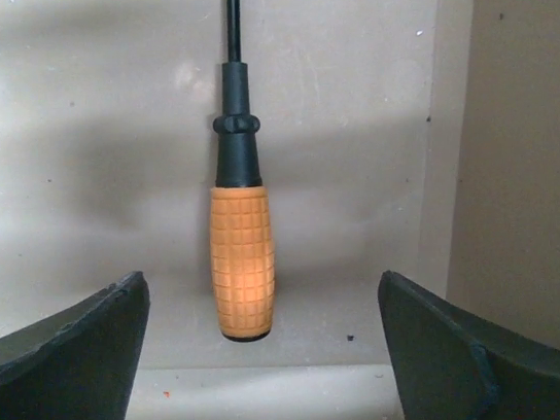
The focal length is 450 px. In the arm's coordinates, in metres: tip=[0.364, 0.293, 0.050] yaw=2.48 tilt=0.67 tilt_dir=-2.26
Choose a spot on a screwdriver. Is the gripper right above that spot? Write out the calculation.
Screwdriver: at (242, 259)
Going straight down, the gripper lands at: (265, 270)
Offset right in the picture ≈ -0.007 m
Offset up in the picture ≈ 0.004 m
Picture right, in the arm's axes = (cos(yaw), sin(yaw)) = (cos(2.48), sin(2.48)) = (-0.789, 0.614)
Picture up, in the arm's axes = (-sin(yaw), cos(yaw)) = (-0.614, -0.789)
Move = offset right × picture right + offset up × picture up = -0.007 × (-0.789, 0.614) + 0.004 × (-0.614, -0.789) = (0.003, -0.007) m
New position = tip + move = (0.364, 0.293) + (0.003, -0.007) = (0.367, 0.286) m
Distance to move = √(0.003² + (-0.007)²) = 0.008 m
Lined up (within 0.02 m)? 0.008 < 0.02, so yes
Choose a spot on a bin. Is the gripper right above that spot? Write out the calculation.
Bin: at (90, 131)
Going straight down, the gripper lands at: (265, 270)
Offset right in the picture ≈ -0.062 m
Offset up in the picture ≈ 0.049 m
Picture right, in the arm's axes = (cos(yaw), sin(yaw)) = (cos(2.48), sin(2.48)) = (-0.789, 0.614)
Picture up, in the arm's axes = (-sin(yaw), cos(yaw)) = (-0.614, -0.789)
Move = offset right × picture right + offset up × picture up = -0.062 × (-0.789, 0.614) + 0.049 × (-0.614, -0.789) = (0.019, -0.077) m
New position = tip + move = (0.364, 0.293) + (0.019, -0.077) = (0.383, 0.216) m
Distance to move = √(0.019² + (-0.077)²) = 0.079 m
Lined up (within 0.02 m)? 0.079 ≥ 0.02, so no
